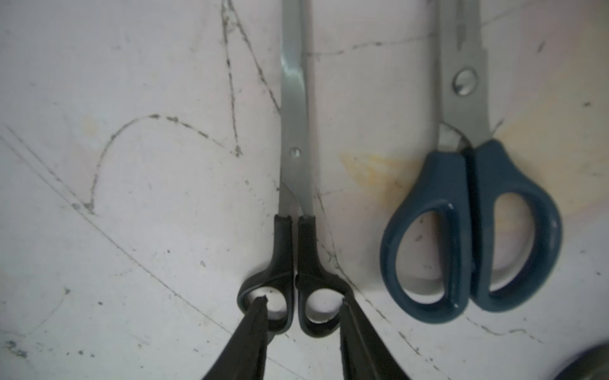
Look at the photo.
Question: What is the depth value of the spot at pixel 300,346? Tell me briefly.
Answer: Looks like 11.6 cm.

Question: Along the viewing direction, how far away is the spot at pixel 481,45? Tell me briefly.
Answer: Maybe 6.7 cm.

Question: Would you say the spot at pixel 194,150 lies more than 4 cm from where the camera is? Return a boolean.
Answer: True

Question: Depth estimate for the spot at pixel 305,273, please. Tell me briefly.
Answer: About 9.1 cm from the camera.

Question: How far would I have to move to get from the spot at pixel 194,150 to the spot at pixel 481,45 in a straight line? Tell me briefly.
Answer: About 10.4 cm.

